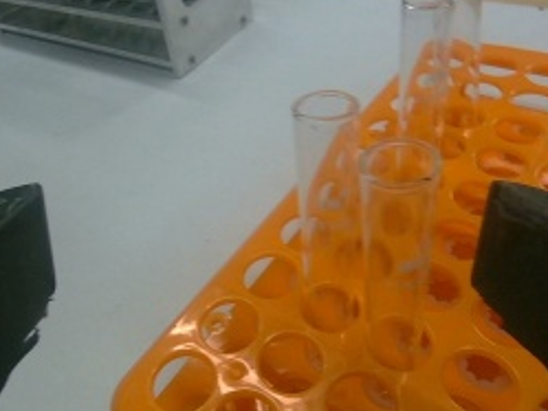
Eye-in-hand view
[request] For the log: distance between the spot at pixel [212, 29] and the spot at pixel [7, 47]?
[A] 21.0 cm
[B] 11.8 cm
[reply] A
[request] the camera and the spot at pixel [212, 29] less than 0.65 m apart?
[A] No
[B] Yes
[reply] B
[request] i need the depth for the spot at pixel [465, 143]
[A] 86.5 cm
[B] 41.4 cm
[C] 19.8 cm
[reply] C
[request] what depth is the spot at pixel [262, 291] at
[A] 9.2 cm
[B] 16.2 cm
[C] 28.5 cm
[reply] B
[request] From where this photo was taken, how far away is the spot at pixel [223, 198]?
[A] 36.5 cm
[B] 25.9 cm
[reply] B
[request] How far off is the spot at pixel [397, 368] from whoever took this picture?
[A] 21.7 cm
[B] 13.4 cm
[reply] B
